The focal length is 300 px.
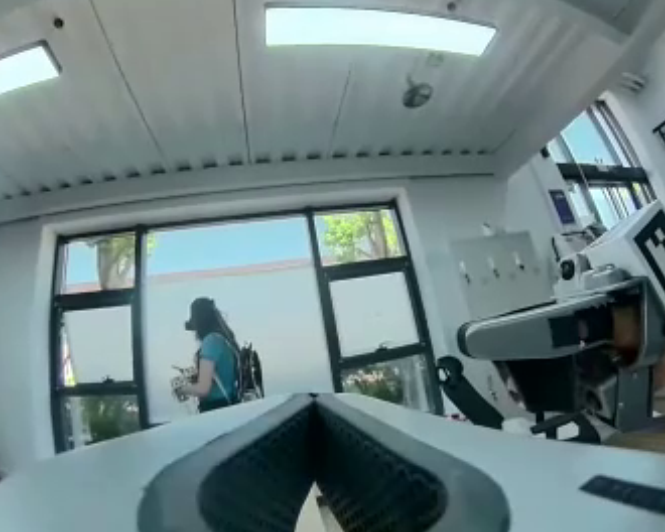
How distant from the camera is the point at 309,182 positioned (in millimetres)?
2739

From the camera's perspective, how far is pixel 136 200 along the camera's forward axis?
2.39m

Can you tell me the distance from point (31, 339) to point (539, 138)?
500.3 centimetres

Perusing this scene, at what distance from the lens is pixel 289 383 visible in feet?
8.52

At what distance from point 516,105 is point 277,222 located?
2.57 meters

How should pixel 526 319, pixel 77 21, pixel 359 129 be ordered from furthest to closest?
1. pixel 359 129
2. pixel 77 21
3. pixel 526 319

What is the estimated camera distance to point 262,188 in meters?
2.67

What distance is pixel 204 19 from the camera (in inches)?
48.60

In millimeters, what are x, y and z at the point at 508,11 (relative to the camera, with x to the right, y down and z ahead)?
(1156, -1586, 1431)

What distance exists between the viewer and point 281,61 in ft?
5.35

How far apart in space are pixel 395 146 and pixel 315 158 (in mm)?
790

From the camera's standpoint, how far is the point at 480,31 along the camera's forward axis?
125.4cm

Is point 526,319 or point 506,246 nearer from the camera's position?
point 526,319

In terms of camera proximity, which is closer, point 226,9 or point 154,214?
point 226,9

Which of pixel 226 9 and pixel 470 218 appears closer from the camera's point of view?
pixel 226 9

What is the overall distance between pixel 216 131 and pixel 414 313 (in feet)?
7.91

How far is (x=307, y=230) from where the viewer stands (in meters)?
3.01

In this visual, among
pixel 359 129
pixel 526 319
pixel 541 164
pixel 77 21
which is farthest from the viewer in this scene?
pixel 541 164

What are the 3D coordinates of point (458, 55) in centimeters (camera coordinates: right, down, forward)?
(90.3, -144.7, 178.1)

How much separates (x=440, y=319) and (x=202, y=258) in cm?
226.9

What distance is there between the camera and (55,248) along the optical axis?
235.1 centimetres

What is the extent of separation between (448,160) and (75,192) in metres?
3.76

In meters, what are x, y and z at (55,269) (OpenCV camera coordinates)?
(-2.702, 0.069, 2.318)
